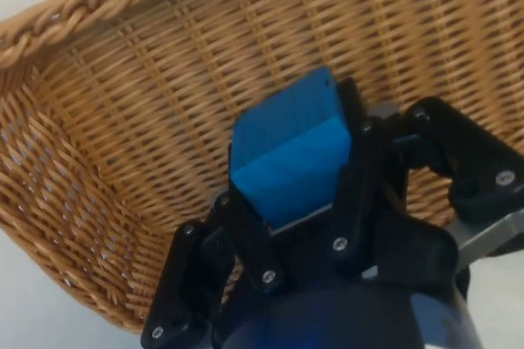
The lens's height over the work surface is 26 cm.
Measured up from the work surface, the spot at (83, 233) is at 4 cm.
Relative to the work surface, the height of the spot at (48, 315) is 0 cm.
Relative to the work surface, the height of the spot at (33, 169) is 4 cm.
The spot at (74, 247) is 5 cm above the work surface.
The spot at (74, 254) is 5 cm above the work surface.
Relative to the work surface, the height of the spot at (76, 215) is 4 cm.
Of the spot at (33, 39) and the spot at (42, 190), the spot at (42, 190) is lower.
